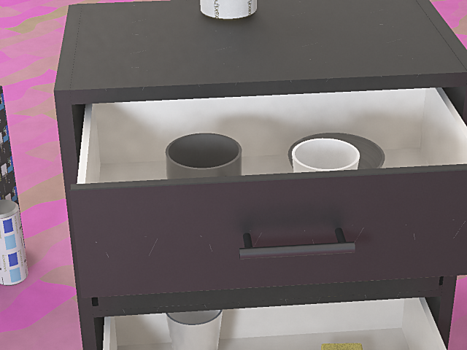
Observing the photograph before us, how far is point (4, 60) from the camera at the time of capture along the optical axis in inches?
92.19

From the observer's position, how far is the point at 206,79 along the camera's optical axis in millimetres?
1101

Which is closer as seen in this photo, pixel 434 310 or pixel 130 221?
pixel 130 221

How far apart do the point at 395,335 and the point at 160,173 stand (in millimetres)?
442

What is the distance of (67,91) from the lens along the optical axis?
1.08 metres

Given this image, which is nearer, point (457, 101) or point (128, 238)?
point (128, 238)

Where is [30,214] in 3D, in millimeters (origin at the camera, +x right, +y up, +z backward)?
(-363, -70, -1740)

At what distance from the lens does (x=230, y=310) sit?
1377 millimetres

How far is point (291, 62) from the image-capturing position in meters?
1.14

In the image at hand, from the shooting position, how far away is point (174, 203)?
0.95 m

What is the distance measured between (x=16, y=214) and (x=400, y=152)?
24.01 inches

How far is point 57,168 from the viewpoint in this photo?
1.88 metres

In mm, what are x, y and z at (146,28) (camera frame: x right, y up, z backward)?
(-111, 187, -1242)

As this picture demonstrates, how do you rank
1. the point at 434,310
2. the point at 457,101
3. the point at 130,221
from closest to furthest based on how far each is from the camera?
the point at 130,221 → the point at 457,101 → the point at 434,310

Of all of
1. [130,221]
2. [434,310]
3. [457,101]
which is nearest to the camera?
[130,221]

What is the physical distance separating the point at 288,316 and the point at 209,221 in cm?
46.7

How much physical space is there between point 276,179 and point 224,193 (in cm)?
5.3

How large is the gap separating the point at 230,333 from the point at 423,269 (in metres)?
0.45

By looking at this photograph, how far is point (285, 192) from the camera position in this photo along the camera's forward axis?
95.4cm

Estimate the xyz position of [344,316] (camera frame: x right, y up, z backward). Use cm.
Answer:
(16.0, -20.4, -140.0)

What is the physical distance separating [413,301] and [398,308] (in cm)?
6.2

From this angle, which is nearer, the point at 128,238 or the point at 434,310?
the point at 128,238

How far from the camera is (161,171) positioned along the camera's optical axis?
47.95 inches
